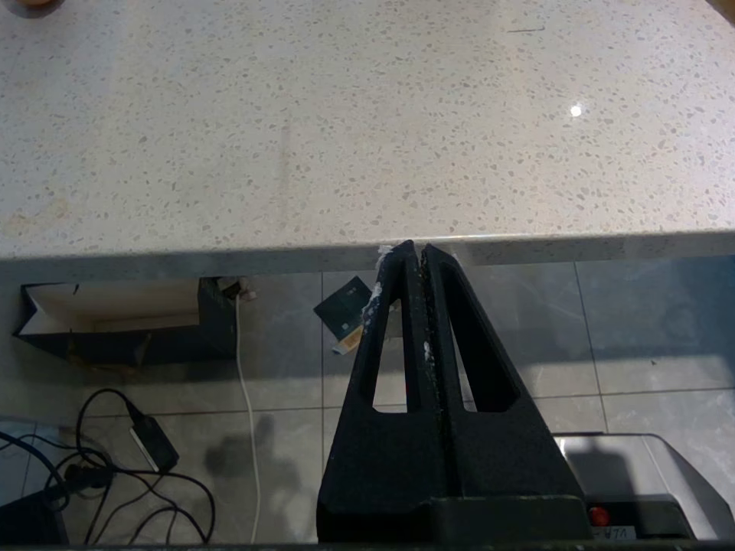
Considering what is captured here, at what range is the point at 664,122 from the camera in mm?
303

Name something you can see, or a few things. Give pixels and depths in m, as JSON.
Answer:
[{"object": "counter", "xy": [264, 138], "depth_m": 0.296}]

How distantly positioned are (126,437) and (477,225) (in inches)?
43.34

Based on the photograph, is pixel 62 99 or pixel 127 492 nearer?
pixel 62 99

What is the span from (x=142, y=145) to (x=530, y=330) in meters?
1.009

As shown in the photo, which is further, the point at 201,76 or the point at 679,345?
the point at 679,345

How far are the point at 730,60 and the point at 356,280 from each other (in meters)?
0.905

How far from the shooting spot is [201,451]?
1084 mm

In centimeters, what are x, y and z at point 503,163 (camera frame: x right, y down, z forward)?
(8.0, -6.6, 29.1)

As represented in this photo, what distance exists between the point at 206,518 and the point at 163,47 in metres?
0.990

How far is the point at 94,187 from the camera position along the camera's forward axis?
0.287 metres

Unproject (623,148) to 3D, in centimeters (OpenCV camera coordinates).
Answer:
(15.5, -7.6, 29.6)

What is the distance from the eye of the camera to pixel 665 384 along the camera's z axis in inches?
42.26

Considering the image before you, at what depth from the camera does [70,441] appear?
3.628 feet

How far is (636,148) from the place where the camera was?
0.970 feet

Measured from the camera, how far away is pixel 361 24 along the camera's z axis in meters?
0.330

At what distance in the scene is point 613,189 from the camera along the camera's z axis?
285 millimetres

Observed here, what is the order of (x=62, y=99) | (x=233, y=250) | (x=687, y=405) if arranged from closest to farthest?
(x=233, y=250) < (x=62, y=99) < (x=687, y=405)
